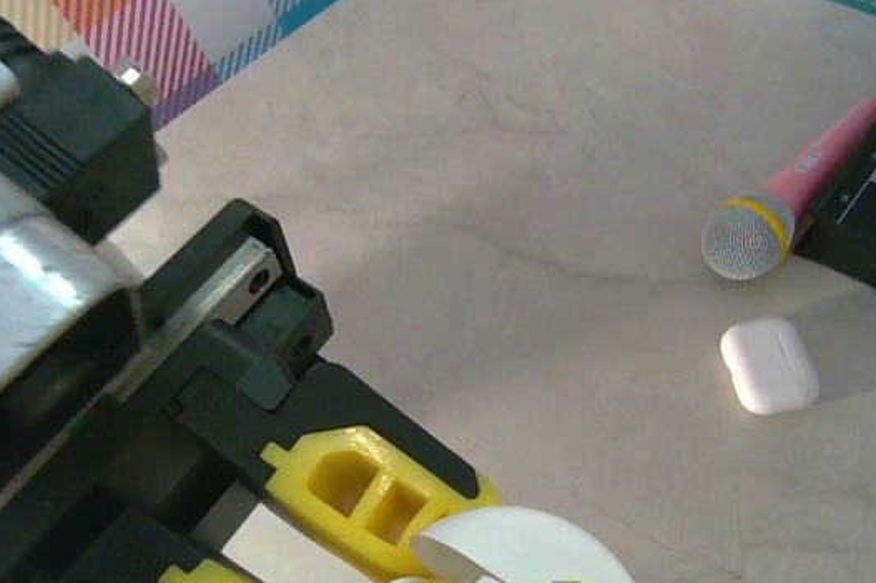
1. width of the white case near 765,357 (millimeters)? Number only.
44
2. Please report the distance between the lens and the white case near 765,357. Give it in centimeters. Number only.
37
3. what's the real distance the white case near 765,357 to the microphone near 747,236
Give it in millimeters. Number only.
75
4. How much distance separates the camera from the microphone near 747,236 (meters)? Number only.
0.39
